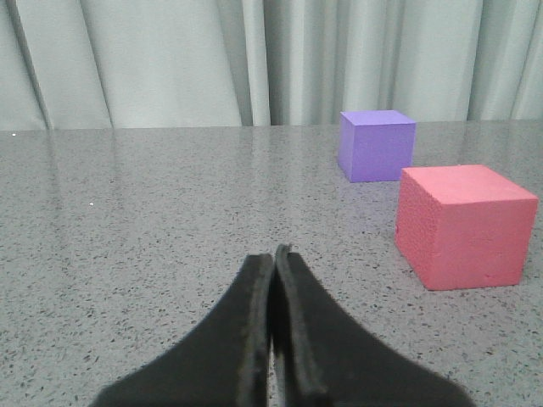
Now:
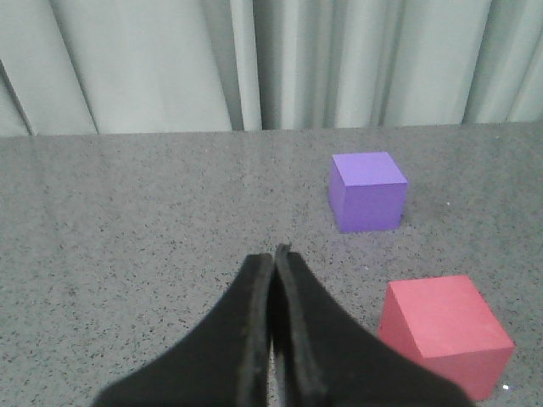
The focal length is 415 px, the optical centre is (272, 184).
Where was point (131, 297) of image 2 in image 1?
[136, 221]
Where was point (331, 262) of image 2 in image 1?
[342, 199]
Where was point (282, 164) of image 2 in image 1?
[291, 144]
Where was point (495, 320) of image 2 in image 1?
[518, 185]
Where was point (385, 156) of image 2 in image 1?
[393, 112]
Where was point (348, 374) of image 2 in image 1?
on the gripper
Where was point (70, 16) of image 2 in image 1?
[97, 15]
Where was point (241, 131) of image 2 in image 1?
[251, 126]
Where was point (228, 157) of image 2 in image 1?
[238, 140]
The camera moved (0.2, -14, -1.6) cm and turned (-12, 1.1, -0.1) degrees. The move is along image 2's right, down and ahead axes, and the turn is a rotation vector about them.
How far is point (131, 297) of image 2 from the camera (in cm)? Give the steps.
In image 1: (136, 221)
Lens distortion: small
Corrected for the turn = (136, 221) rotated by (12, -1.1, 0.1) degrees = (127, 133)
Parallax in y = 133 - 297 = -164 px
Pixels from centre = 133 - 184 = -51 px
Depth = (focal length * move down - pixels from centre * move ahead) / parallax = (415 * (-14) - (-51) * (-1.6)) / (-164) = (-5810 - 81.6) / (-164) = -5891.6 / (-164) = 35.9 cm
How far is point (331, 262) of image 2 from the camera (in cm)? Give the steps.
In image 1: (342, 199)
Lens distortion: small
Corrected for the turn = (342, 199) rotated by (12, -1.1, 0.1) degrees = (335, 112)
Parallax in y = 112 - 262 = -150 px
Pixels from centre = 112 - 184 = -72 px
Depth = (focal length * move down - pixels from centre * move ahead) / parallax = (415 * (-14) - (-72) * (-1.6)) / (-150) = (-5810 - 115.2) / (-150) = -5925.2 / (-150) = 39.5 cm
